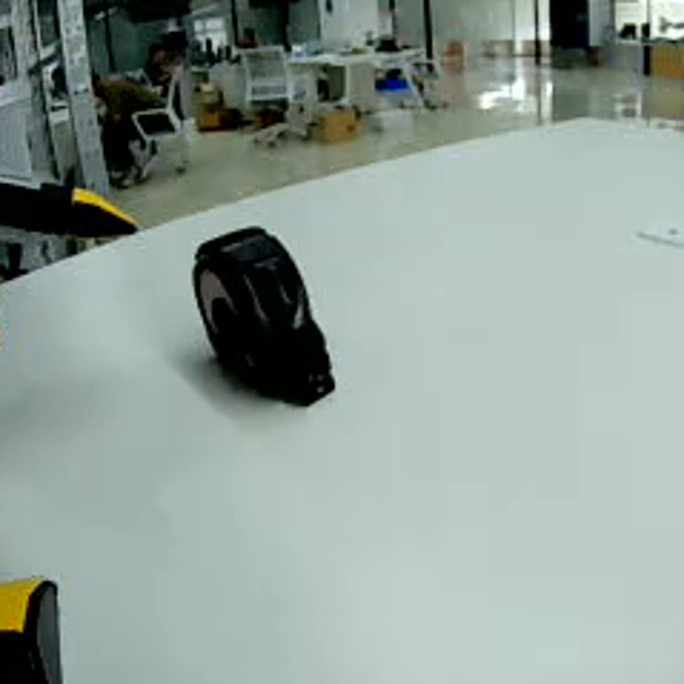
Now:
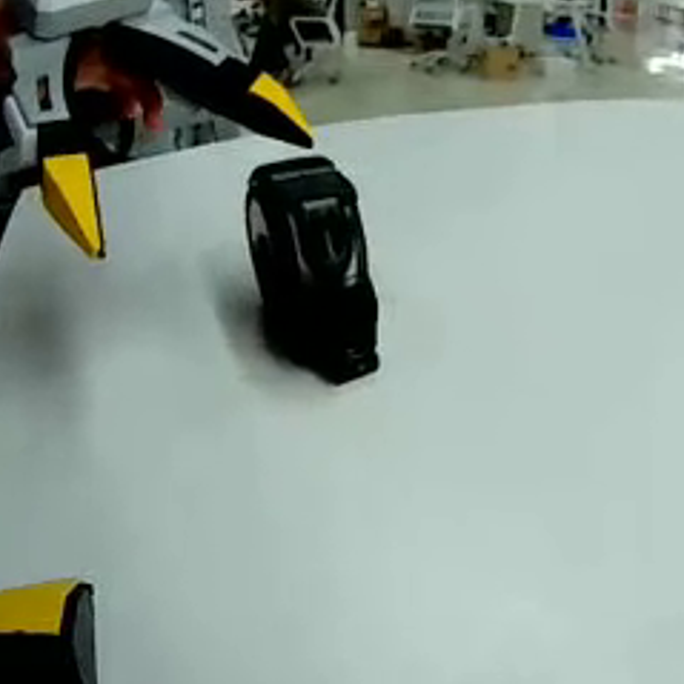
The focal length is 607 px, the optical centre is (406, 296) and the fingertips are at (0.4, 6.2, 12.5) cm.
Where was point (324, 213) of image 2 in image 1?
[273, 269]
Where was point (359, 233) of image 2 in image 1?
[299, 283]
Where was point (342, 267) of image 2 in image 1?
[292, 312]
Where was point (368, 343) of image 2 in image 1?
[324, 368]
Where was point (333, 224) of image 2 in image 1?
[282, 277]
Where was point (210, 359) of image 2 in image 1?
[187, 407]
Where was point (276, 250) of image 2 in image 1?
[237, 307]
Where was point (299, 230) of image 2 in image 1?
[255, 287]
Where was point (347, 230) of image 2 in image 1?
[292, 281]
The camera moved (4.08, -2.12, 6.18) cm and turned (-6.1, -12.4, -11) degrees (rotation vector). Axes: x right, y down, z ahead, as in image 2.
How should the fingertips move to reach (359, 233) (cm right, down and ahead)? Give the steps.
Match in image 1: (299, 283)
Lens distortion: small
Without the rotation = (299, 283) rotated by (6.1, 12.4, 11) degrees = (441, 211)
Shift in x = 441 − 359 = 82 px
Pixels from centre = 441 − 406 = 35 px
Depth = (focal length × move right − pixels from centre × move ahead) ÷ shift = (607 × 4.08 − 35 × 6.18) ÷ 82 = (2476.56 − 216.3) ÷ 82 = 2260.26 ÷ 82 = 27.6 cm
Right of the camera = (x − centre x) × depth ÷ focal length = (359 − 406) × 27.6 ÷ 607 = -2.1 cm
Down from the camera = (y − centre y) × depth ÷ focal length = (233 − 296) × 27.6 ÷ 607 = -2.9 cm
Offset = (right, down, depth) − fingertips = (-2.1, -2.9, 27.6) − (0.4, 6.2, 12.5) = (-2.5, -9.1, 15.1) cm
Between the fingers? no
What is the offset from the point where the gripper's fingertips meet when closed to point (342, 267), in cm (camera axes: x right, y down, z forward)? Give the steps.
Match in image 1: (292, 312)
Lens distortion: small
Without the rotation = (292, 312) rotated by (6.1, 12.4, 11) degrees = (429, 238)
Shift in x = 429 − 342 = 87 px
Pixels from centre = 429 − 406 = 23 px
Depth = (focal length × move right − pixels from centre × move ahead) ÷ shift = (607 × 4.08 − 23 × 6.18) ÷ 87 = (2476.56 − 142.14) ÷ 87 = 2334.42 ÷ 87 = 26.8 cm
Right of the camera = (x − centre x) × depth ÷ focal length = (342 − 406) × 26.8 ÷ 607 = -2.8 cm
Down from the camera = (y − centre y) × depth ÷ focal length = (267 − 296) × 26.8 ÷ 607 = -1.3 cm
Offset = (right, down, depth) − fingertips = (-2.8, -1.3, 26.8) − (0.4, 6.2, 12.5) = (-3.2, -7.5, 14.3) cm
Between the fingers? no
